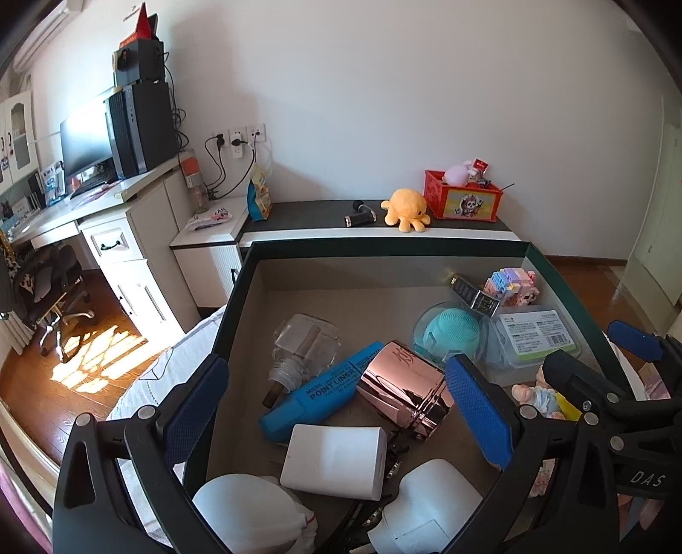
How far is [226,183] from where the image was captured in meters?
1.10

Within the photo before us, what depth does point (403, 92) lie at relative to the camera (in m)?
0.90

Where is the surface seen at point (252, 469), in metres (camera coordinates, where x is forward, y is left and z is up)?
(0.120, 0.049, -0.112)

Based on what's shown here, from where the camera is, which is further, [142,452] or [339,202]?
[339,202]

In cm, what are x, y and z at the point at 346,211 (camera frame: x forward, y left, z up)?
(109.4, -4.9, 29.5)

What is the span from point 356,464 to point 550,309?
206mm

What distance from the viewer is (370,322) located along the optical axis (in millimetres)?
213

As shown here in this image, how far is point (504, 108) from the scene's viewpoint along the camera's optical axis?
0.89 m

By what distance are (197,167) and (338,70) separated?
2.436 feet

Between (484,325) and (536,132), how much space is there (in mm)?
1509

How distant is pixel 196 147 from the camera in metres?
0.98

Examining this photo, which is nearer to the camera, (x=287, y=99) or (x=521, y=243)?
(x=521, y=243)

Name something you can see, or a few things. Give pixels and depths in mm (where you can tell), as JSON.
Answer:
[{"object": "blue highlighter", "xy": [322, 390], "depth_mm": 153}, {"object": "rose-gold cylinder", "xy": [405, 388], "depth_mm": 128}, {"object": "white desk", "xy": [107, 222]}, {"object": "white block", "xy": [335, 460], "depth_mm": 107}, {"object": "dark-rimmed box", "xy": [384, 247], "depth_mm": 223}, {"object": "clear glass bottle", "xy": [303, 345]}]

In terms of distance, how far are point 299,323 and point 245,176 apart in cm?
111.1

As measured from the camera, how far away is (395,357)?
139 millimetres

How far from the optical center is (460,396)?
89 mm

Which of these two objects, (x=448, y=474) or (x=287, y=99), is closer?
(x=448, y=474)

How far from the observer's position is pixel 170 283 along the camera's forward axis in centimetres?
90.5
